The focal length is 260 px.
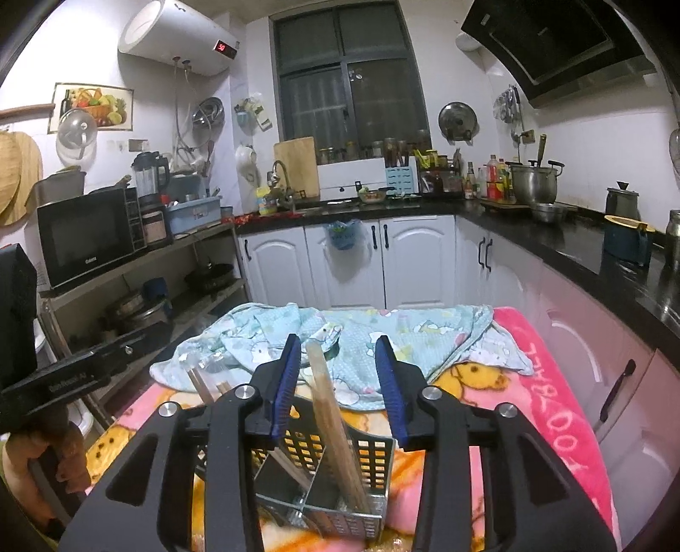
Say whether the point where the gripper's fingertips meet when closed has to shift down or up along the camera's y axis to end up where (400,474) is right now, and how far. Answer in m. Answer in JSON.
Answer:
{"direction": "down", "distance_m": 0.199}

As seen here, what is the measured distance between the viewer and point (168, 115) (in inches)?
46.08

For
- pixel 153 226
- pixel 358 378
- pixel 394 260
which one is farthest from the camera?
pixel 394 260

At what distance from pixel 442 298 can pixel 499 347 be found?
1040 millimetres

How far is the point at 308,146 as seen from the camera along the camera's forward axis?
174.4 centimetres

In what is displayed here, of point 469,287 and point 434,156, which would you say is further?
point 434,156

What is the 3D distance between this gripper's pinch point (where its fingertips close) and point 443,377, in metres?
0.343

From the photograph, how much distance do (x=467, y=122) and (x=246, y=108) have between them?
1618 millimetres

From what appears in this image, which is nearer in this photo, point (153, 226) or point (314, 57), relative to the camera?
point (153, 226)

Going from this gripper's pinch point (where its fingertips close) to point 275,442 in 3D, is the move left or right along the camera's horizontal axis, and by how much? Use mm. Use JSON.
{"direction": "left", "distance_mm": 19}

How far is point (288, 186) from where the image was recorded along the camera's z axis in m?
1.747

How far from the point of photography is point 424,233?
1307 millimetres

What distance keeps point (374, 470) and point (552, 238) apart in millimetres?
639

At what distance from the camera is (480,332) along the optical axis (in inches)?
18.48

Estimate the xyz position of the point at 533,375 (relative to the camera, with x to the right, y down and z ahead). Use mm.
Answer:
(335, 166, 330)

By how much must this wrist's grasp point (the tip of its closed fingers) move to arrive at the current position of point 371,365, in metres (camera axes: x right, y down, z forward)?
(0.057, 0.112, 0.298)

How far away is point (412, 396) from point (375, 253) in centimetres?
134.5

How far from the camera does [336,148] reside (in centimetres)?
182.4

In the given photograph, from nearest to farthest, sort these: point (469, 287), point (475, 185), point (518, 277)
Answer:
point (518, 277) < point (469, 287) < point (475, 185)

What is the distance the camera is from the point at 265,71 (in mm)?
1571

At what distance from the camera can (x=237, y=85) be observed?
1475 millimetres

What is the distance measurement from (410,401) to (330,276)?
55.95 inches

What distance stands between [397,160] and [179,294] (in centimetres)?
168.8

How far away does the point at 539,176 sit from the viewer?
737mm

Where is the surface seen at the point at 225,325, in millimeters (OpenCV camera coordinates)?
(-292, 120, 626)

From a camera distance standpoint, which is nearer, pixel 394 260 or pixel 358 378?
pixel 358 378

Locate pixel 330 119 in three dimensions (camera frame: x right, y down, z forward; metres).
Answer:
(-0.063, -1.275, 1.818)
